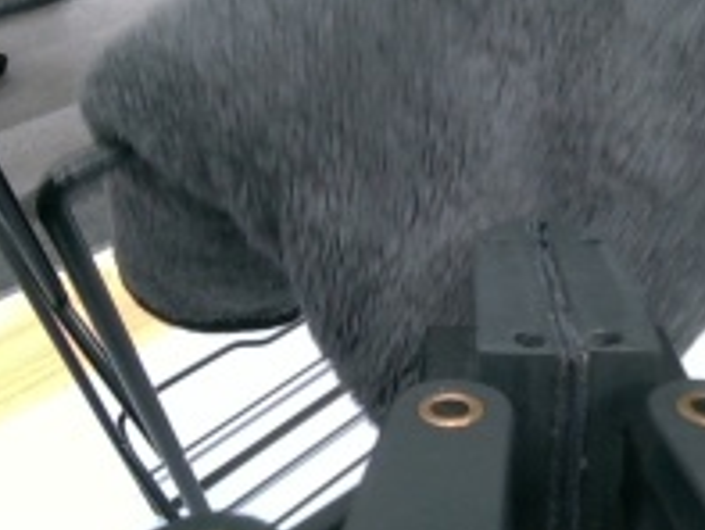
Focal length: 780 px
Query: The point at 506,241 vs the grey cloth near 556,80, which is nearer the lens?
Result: The point at 506,241.
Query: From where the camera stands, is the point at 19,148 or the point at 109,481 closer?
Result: The point at 109,481.
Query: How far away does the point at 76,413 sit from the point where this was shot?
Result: 40.3 centimetres.
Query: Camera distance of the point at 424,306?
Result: 12.2 centimetres.
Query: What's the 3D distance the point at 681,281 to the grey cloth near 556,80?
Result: 4.4 centimetres.
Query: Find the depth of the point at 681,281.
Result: 13.7 centimetres.
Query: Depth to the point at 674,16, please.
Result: 13.7 centimetres.
